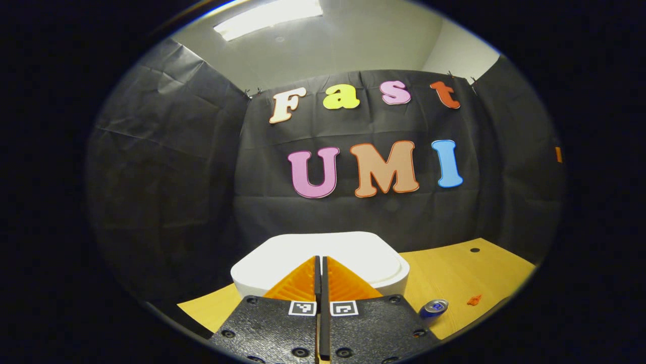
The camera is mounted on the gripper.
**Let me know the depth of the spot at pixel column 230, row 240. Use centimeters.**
86.9 centimeters

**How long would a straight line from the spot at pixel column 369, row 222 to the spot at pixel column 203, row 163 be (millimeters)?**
957 millimeters

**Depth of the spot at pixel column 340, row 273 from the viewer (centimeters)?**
11.9 centimeters

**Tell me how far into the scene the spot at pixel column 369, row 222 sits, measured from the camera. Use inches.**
30.6 inches

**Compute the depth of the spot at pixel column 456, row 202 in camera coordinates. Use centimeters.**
61.2 centimeters

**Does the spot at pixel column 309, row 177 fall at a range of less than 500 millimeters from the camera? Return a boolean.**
False

